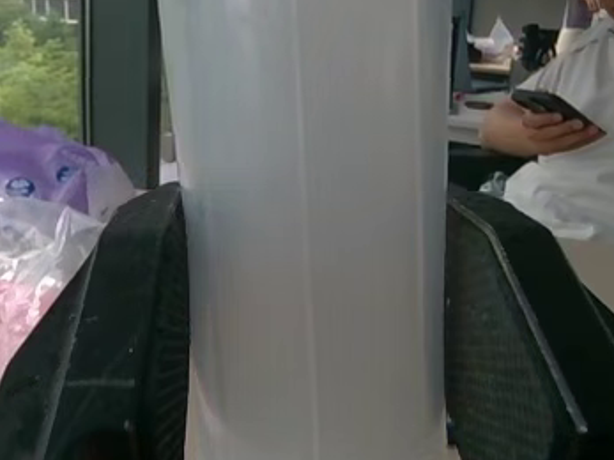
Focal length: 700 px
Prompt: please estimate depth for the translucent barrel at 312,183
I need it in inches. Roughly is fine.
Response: 3in

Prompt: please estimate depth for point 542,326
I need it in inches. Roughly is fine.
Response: 3in

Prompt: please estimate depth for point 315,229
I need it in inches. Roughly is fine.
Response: 3in

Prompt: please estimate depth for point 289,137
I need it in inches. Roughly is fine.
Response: 3in

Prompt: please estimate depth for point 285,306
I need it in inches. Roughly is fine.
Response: 3in

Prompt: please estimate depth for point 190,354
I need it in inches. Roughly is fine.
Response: 4in

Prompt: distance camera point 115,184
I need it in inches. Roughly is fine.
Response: 19in

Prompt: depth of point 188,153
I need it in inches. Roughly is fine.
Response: 3in

